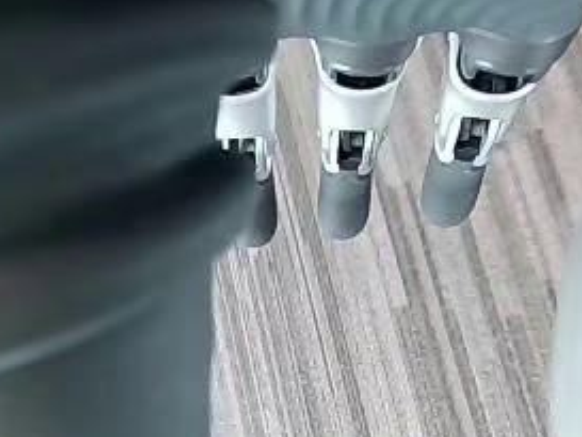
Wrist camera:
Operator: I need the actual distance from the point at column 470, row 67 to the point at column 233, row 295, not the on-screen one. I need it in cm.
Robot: I get 76.9 centimetres.
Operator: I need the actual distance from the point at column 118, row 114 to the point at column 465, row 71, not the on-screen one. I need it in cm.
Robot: I get 10.3 centimetres.
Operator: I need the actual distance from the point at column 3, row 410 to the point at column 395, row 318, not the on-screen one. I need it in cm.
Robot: I get 67.6 centimetres.
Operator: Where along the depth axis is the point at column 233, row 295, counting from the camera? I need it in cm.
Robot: 88.5 centimetres or so.
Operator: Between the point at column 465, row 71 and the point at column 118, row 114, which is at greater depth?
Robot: The point at column 465, row 71, it's more distant.
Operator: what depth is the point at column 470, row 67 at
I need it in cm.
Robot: Close to 13.8 centimetres.
